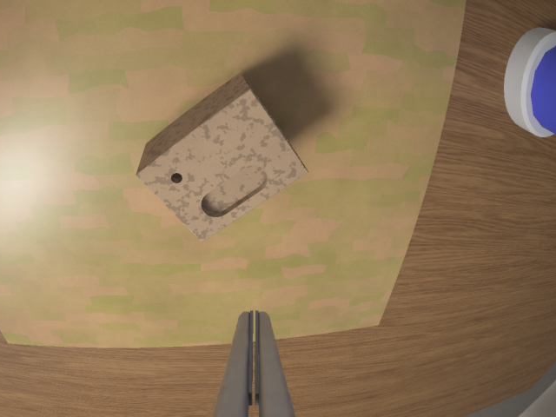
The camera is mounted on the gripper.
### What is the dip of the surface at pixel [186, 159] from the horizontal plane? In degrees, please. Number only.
0

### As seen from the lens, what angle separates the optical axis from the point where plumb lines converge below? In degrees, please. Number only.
34

